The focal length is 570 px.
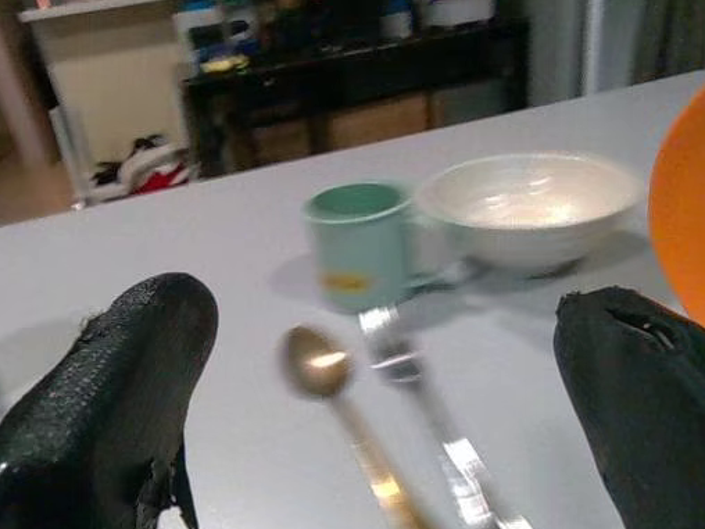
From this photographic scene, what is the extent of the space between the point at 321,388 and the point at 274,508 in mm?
89

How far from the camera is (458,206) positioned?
502mm

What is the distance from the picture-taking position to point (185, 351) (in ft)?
0.286

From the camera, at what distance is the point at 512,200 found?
50.9cm

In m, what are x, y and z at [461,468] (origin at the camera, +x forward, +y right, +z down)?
(0.299, 0.057, 0.107)

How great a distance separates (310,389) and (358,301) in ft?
0.310

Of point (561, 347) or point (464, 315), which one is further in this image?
point (464, 315)

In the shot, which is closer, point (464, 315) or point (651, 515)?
point (651, 515)

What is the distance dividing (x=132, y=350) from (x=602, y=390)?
2.65 inches

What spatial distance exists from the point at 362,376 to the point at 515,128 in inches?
23.89

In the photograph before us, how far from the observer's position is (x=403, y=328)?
0.418 meters

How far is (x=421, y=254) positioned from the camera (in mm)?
446

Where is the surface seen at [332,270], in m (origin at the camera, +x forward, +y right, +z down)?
(0.433, -0.016, 0.004)

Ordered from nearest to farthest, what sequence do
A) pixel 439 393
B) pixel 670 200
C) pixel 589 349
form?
pixel 589 349 → pixel 670 200 → pixel 439 393

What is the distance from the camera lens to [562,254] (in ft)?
1.378

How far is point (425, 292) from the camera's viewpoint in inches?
17.89

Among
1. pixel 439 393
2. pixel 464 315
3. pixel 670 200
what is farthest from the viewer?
pixel 464 315

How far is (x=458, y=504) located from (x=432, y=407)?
7.0cm

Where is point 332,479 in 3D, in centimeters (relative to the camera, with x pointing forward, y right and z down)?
(30.5, -1.1, 11.6)

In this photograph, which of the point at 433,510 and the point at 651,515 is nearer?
the point at 651,515

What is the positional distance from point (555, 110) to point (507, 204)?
0.474 metres

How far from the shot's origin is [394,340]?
15.83 inches

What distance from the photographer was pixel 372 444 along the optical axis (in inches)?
12.68
